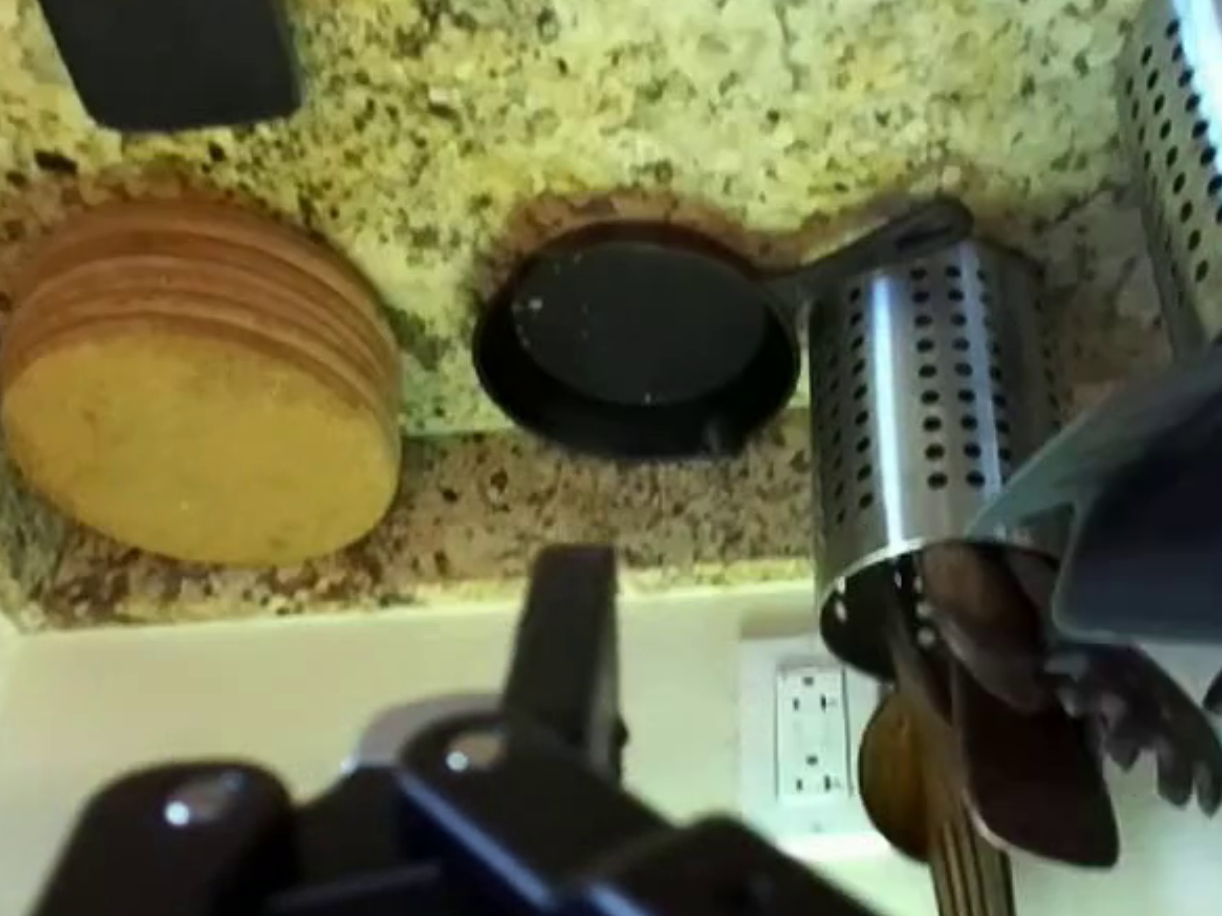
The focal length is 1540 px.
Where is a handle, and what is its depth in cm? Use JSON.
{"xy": [933, 227], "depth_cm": 69.0}
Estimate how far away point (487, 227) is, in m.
0.719
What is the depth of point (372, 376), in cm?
71.6
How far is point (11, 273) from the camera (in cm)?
74.5
